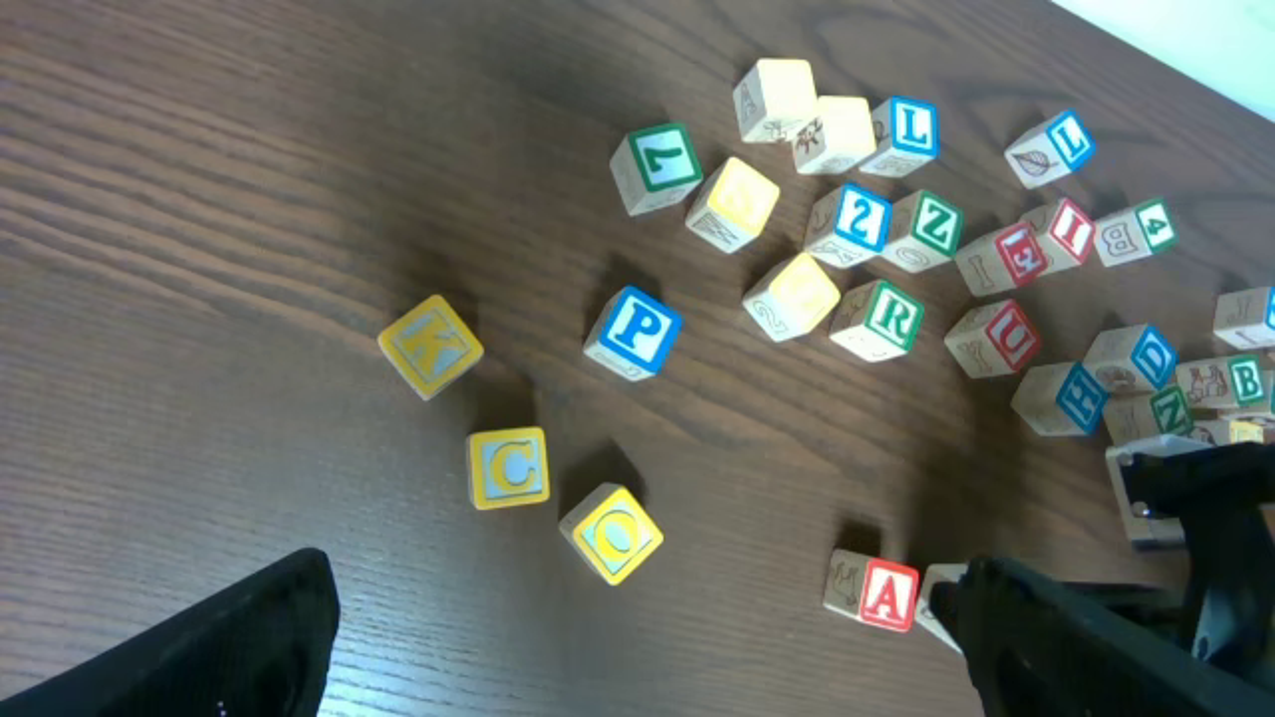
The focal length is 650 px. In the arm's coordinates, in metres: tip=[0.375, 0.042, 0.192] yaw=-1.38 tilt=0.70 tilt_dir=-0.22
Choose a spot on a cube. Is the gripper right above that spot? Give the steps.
Cube: at (431, 347)
Spot straight below the gripper: (498, 513)
Offset right in the picture ≈ -0.029 m
Offset up in the picture ≈ 0.064 m
Picture right, in the arm's axes = (cos(yaw), sin(yaw)) = (cos(-1.38), sin(-1.38)) = (0.190, -0.982)
Picture up, in the arm's axes = (-sin(yaw), cos(yaw)) = (0.982, 0.190)
Move = offset right * picture right + offset up * picture up = -0.029 * (0.190, -0.982) + 0.064 * (0.982, 0.190) = (0.057, 0.041) m
New position = tip + move = (0.375, 0.042) + (0.057, 0.041) = (0.432, 0.083) m
Distance to move = sqrt(0.057^2 + 0.041^2) = 0.070 m
Lined up (within 0.02 m)? 0.070 >= 0.02, so no
